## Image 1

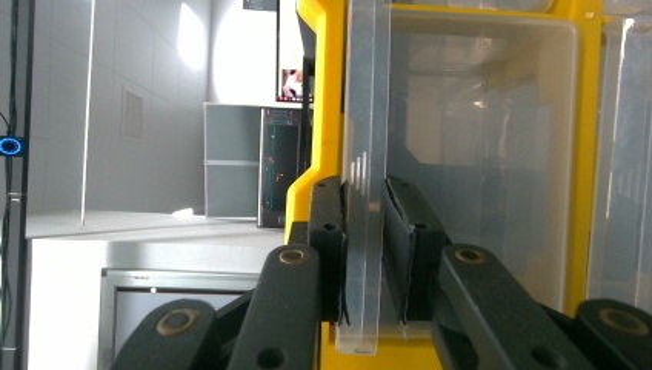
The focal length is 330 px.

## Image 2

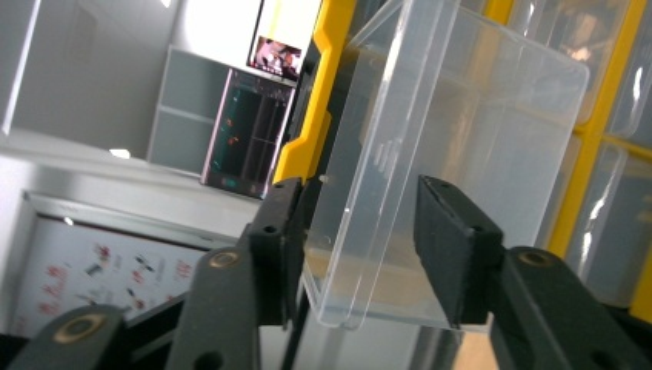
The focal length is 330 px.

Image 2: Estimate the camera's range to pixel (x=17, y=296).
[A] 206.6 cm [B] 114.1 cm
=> [B]
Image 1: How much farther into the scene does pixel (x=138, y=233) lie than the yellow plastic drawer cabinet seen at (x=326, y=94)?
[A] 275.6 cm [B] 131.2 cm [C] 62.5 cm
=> [B]
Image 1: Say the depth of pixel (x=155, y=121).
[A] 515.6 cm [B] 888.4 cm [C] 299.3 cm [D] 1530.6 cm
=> [C]
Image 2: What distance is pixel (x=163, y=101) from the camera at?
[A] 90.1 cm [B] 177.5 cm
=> [B]
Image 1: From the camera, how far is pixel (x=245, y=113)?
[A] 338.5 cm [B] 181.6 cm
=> [B]
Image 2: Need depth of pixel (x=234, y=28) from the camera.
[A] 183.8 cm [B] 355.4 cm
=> [B]
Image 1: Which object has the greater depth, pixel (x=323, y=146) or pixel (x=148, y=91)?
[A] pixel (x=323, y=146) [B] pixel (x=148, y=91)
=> [B]
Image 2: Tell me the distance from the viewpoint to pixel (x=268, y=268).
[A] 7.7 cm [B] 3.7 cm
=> [A]
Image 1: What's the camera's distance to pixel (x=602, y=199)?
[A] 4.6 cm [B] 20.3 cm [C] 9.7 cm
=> [C]
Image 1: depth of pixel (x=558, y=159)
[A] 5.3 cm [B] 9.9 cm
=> [B]
